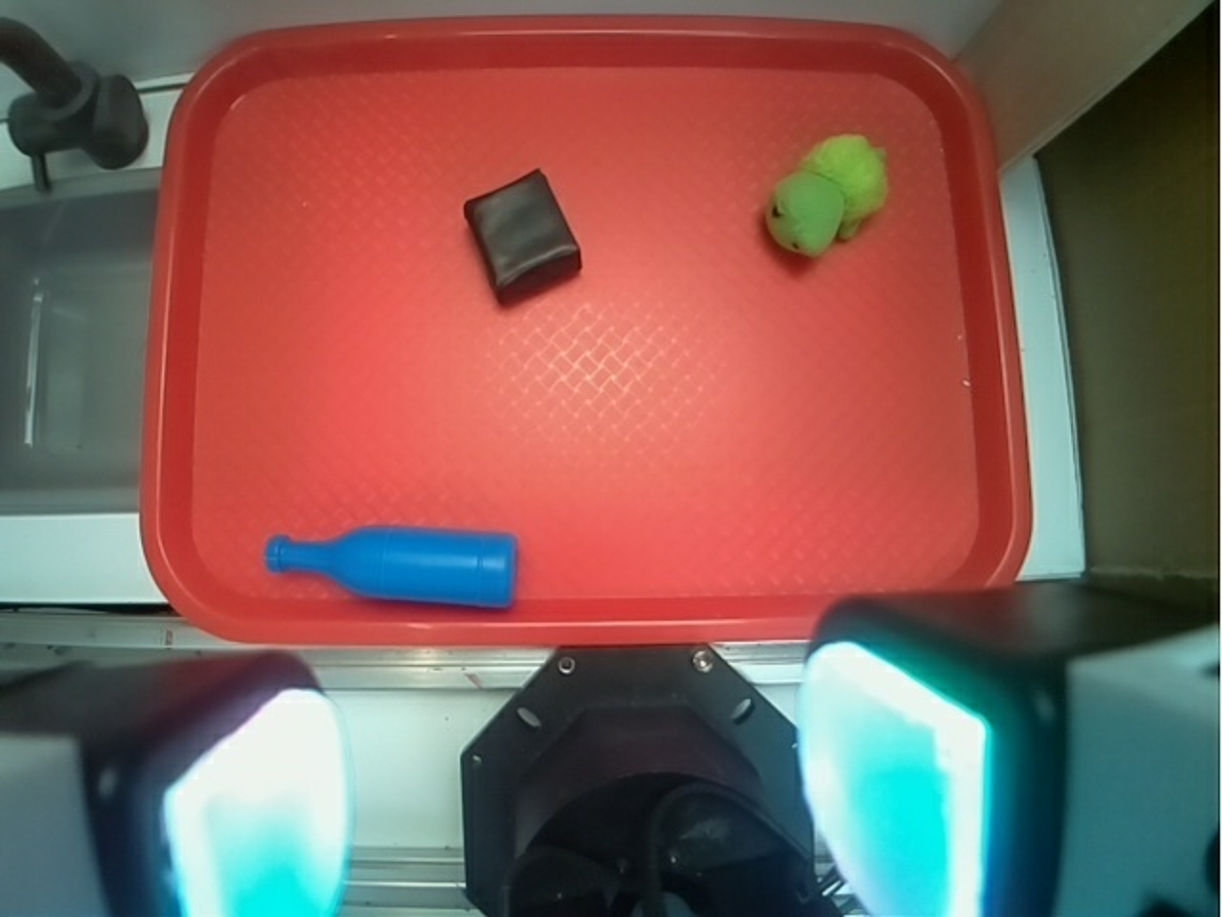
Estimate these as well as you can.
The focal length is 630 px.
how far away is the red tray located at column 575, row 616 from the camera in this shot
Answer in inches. 11.1 in.
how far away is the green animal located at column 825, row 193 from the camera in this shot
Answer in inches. 11.0 in.
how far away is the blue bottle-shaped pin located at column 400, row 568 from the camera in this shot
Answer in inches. 10.6 in.
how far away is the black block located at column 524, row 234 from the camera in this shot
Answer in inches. 11.2 in.
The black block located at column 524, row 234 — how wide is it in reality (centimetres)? 4.1 cm.
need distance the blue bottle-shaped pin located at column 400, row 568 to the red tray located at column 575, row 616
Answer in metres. 0.080 m.
